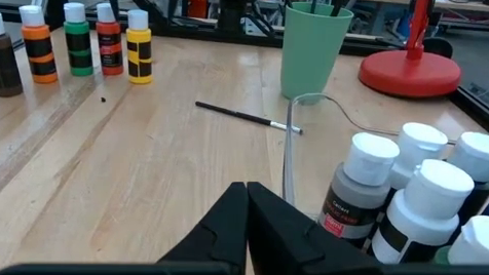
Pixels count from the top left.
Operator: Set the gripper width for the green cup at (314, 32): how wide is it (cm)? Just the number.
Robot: 7.1
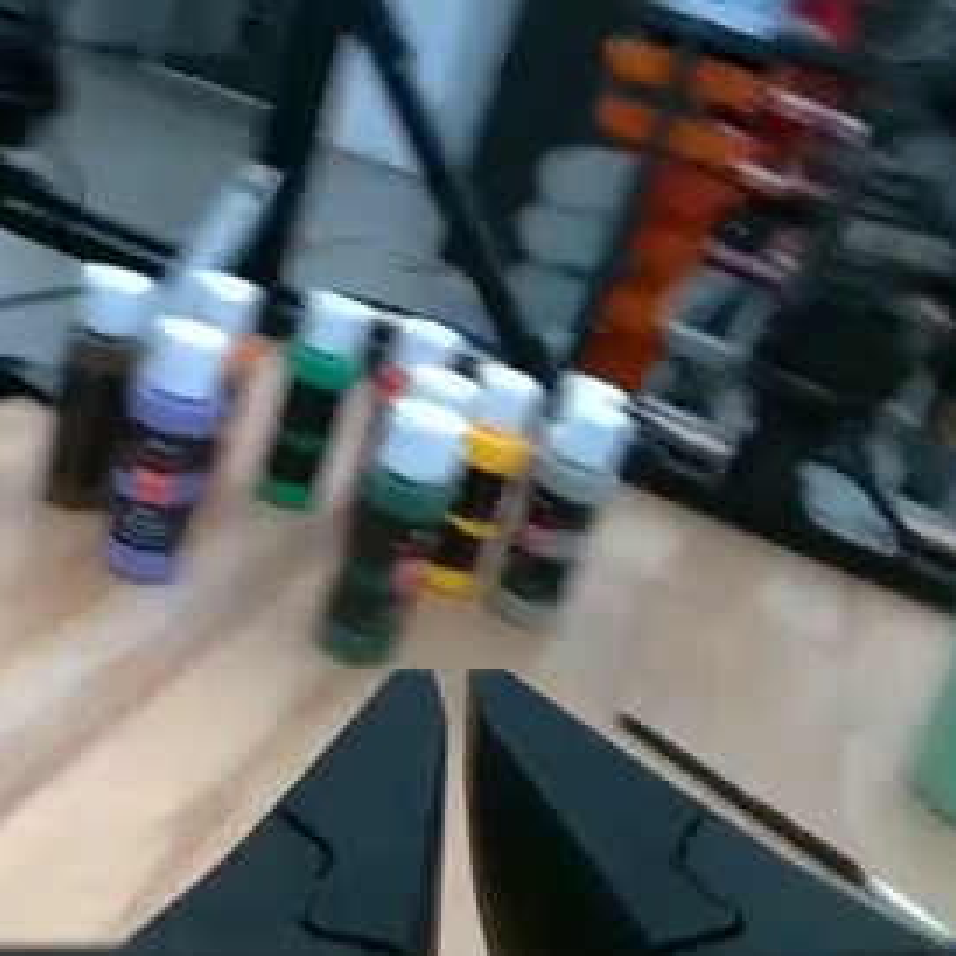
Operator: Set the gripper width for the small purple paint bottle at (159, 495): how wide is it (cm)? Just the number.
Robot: 3.1
